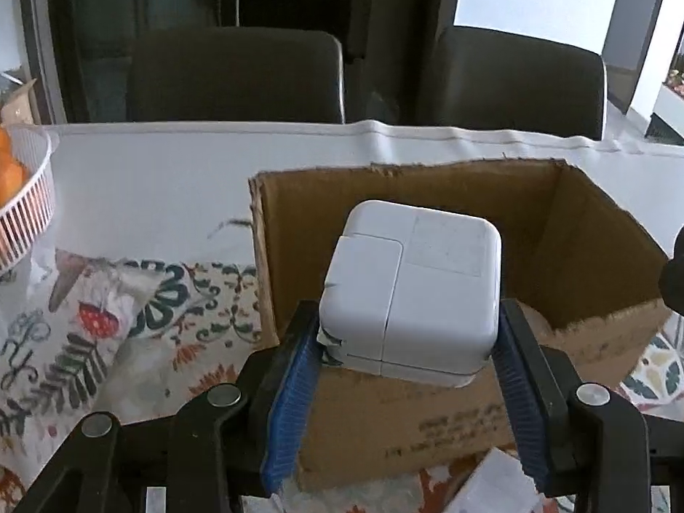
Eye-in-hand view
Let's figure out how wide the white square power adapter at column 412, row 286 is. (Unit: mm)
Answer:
Around 42 mm.
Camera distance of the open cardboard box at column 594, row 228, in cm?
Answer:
Around 30.4 cm.
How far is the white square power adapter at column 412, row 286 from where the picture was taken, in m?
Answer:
Around 0.105 m.
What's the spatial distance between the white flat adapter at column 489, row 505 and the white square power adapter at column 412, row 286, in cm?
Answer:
Around 22.3 cm.
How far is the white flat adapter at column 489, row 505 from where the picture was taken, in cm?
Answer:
Around 23.3 cm.
